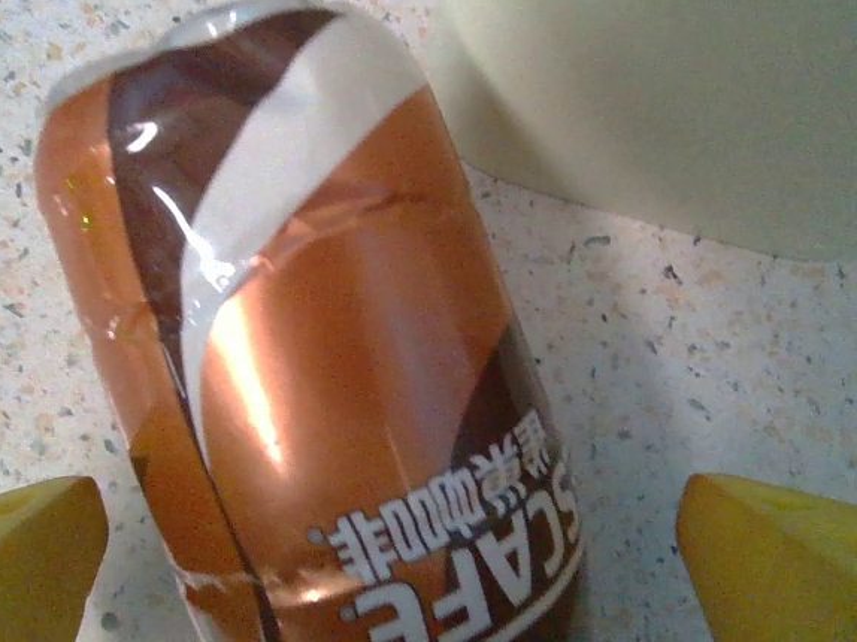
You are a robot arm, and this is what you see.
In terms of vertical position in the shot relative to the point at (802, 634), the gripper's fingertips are further up.
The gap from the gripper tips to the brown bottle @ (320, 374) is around 4.3 cm.
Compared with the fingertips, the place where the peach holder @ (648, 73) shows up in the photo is higher.
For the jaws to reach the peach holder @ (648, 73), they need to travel 3.8 cm right, 6.3 cm up and 2.2 cm forward.
